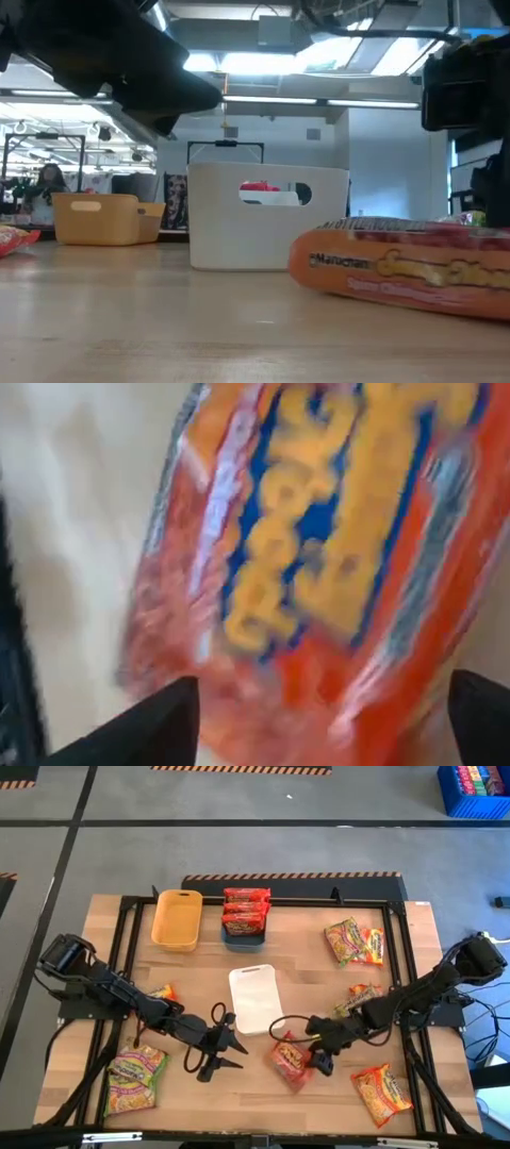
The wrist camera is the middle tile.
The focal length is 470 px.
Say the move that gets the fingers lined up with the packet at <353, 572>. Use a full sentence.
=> Aligning the claw with the packet at <353, 572> in the gripper frame takes 0.7 centimeters to the right and 2.5 centimeters up.
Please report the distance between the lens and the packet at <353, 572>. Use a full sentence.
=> Seen from the camera, the packet at <353, 572> lies at a depth of 11.2 centimeters.
